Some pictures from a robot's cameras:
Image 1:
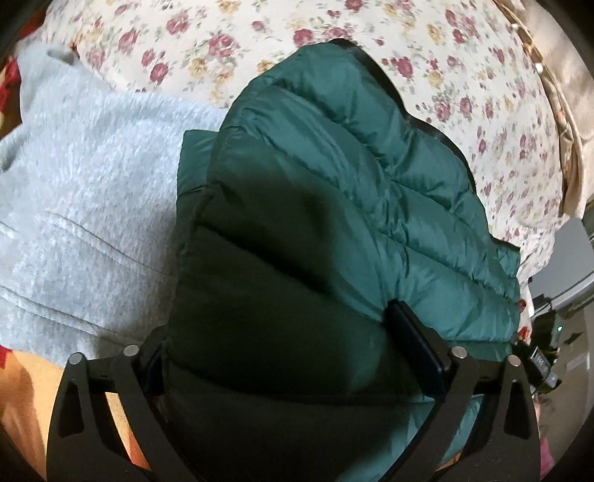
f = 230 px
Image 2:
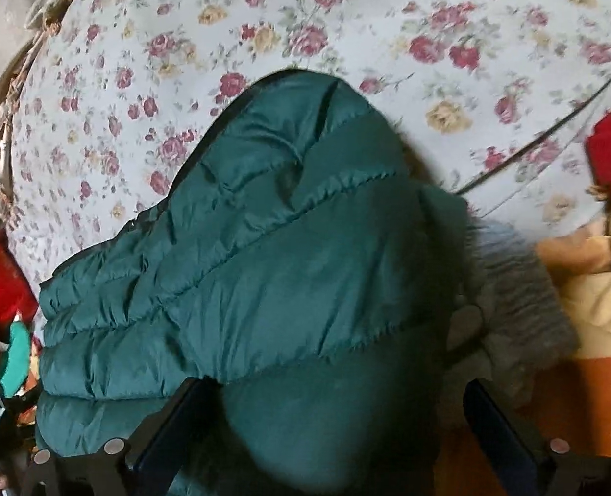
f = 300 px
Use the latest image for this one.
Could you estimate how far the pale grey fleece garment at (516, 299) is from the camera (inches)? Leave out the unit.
4.6
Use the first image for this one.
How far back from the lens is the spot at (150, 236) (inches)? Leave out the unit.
4.5
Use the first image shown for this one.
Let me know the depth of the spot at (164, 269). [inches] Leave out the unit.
4.6
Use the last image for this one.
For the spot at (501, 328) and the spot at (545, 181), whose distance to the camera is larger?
spot at (545, 181)
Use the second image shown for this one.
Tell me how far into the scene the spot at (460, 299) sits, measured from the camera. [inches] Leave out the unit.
5.0
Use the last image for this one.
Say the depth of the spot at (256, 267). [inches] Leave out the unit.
4.5
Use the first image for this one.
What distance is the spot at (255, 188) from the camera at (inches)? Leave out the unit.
3.4
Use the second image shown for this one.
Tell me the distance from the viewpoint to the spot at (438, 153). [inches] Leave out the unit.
6.9
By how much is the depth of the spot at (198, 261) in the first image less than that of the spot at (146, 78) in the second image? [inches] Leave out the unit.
6.5
